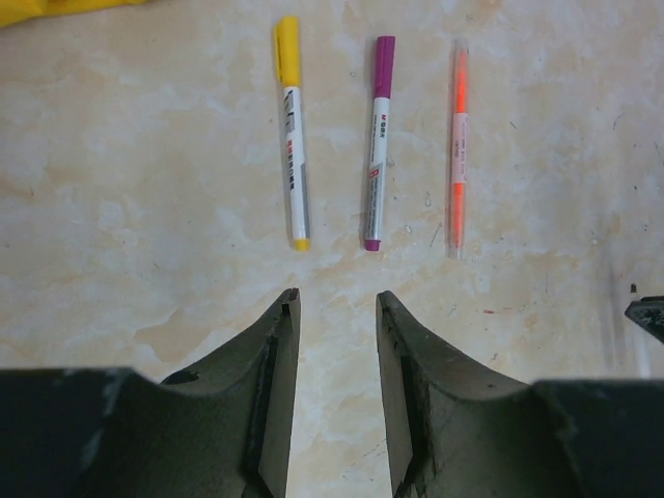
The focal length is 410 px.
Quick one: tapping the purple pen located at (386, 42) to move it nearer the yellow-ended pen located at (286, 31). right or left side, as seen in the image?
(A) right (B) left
A
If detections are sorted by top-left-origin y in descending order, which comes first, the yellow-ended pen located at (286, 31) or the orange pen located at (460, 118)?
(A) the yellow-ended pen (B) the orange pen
B
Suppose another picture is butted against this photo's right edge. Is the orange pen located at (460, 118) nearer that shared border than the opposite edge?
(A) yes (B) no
A
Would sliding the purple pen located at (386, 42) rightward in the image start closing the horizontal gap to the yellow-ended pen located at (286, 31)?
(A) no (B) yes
A
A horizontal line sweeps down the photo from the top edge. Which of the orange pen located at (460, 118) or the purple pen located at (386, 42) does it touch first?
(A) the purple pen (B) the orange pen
A
